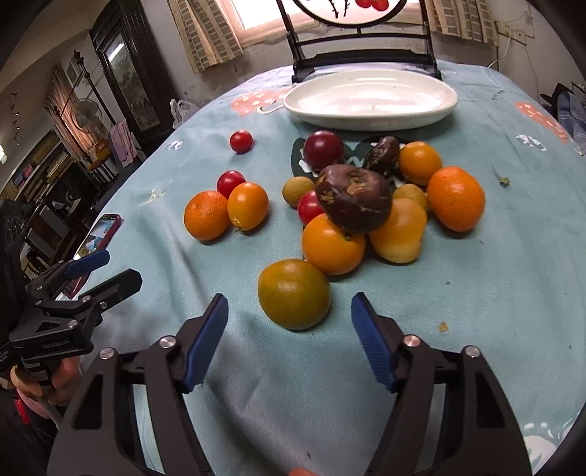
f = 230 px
Operator: The yellow fruit at [293, 290] width? (Unit: inches)
Robot: 1.5
Operator: From this photo, how wide is the dark brown wrinkled fruit at [355, 197]? (Unit: inches)
Robot: 1.5
Operator: which one closer to camera, the yellow fruit at [293, 290] or the white plate?
Robot: yellow fruit
Operator: Can you tell me whether the dark brown wrinkled fruit at [355, 197] or the black stand at [304, 65] is closer to the camera?
Robot: dark brown wrinkled fruit
